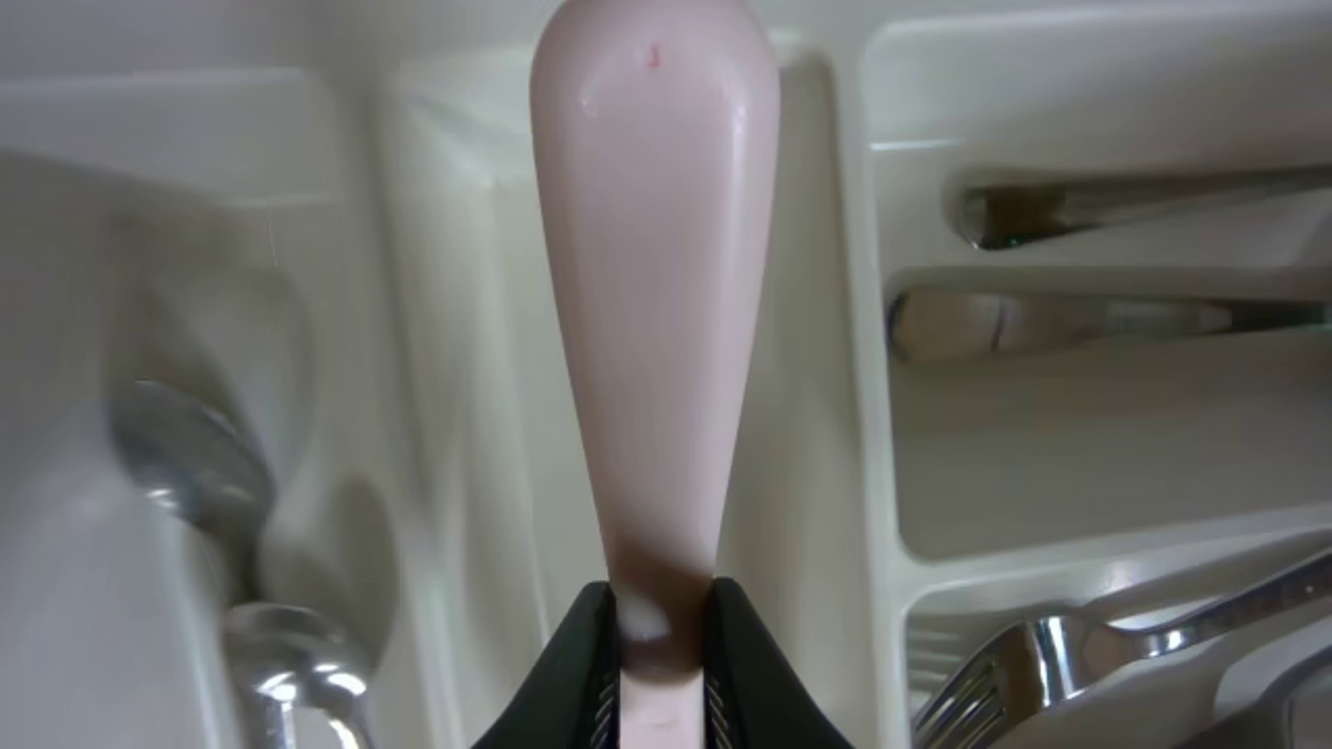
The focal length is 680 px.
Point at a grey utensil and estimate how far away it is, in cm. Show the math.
Location: (298, 662)
Edges: (232, 676), (369, 676)
Size in pixels = 369 - 232 = 137 px
Physical size ≈ 3.3 cm
Depth = focal length × physical size / size in pixels = 680 × 3.3 / 137 = 16.4 cm
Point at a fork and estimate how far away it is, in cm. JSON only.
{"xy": [1056, 652], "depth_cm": 17.6}
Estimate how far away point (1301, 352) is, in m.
0.174
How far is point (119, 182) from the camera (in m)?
0.134
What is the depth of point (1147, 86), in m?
0.149
